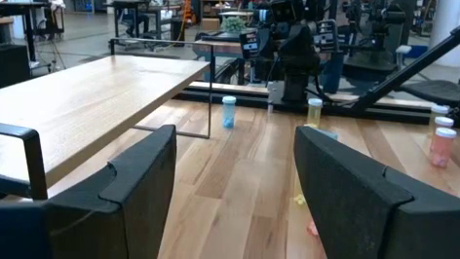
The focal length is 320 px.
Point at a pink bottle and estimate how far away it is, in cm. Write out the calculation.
Position in the image: (440, 148)
Edge pixels: (436, 166), (446, 127)
Span in the image = √((446 - 436)² + (166 - 127)²) = 40 px
True span ≈ 6.6 cm
Depth = focal length × true span / span in the image = 320 × 6.6 / 40 = 52.8 cm
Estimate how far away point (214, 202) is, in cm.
41.2
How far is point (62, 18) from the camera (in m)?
4.37
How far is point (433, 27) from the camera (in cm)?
396.7
